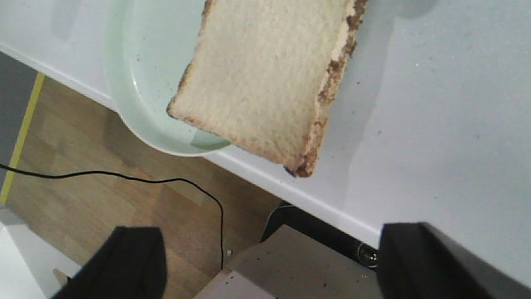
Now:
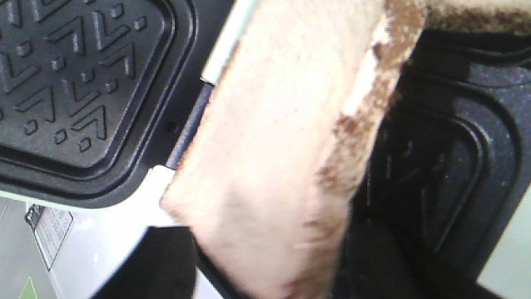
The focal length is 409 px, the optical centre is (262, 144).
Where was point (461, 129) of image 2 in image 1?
out of view
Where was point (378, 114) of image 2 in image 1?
moved
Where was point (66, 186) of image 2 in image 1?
out of view
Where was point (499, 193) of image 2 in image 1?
out of view
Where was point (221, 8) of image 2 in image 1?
out of view
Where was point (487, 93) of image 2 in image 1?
out of view
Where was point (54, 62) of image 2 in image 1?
out of view
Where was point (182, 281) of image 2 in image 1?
on the gripper
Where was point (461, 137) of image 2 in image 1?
out of view
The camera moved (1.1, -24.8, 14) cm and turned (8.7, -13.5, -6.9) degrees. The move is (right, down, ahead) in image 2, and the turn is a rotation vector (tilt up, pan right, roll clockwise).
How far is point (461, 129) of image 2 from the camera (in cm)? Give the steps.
Same point in image 1: out of view, so can't triangulate
Depth by eye ≈ 13.7 cm
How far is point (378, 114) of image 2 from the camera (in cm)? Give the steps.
Same point in image 1: it moved, so can't triangulate
Depth by eye ≈ 11.3 cm
